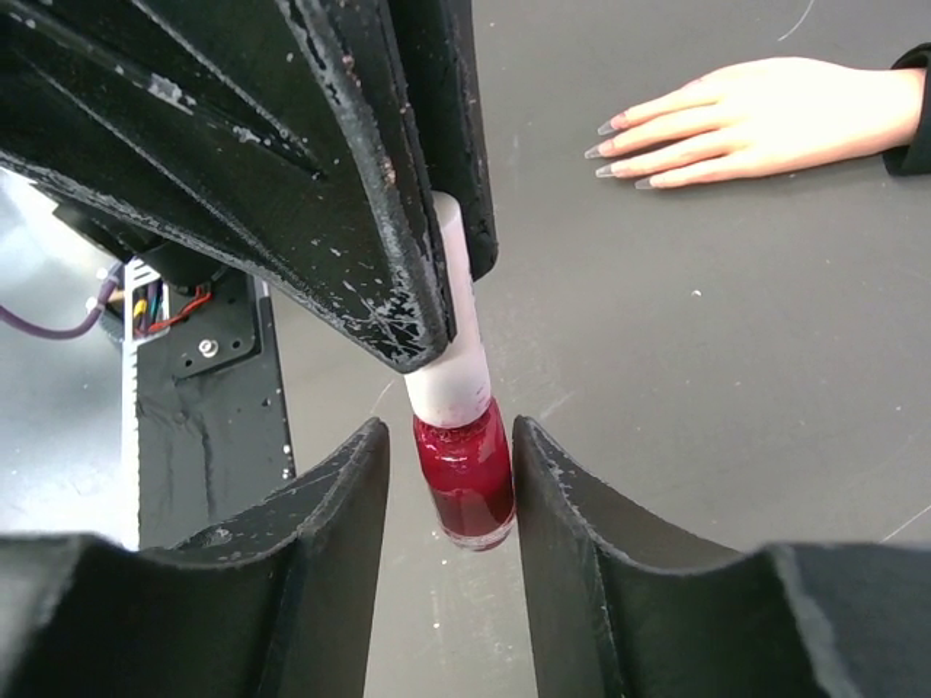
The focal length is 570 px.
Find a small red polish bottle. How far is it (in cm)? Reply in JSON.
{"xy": [460, 436], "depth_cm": 11.2}
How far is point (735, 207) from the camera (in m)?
0.377
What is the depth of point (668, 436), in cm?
33.0
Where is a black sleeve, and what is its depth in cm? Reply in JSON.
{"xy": [909, 159], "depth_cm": 33.9}
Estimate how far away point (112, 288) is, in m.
0.484
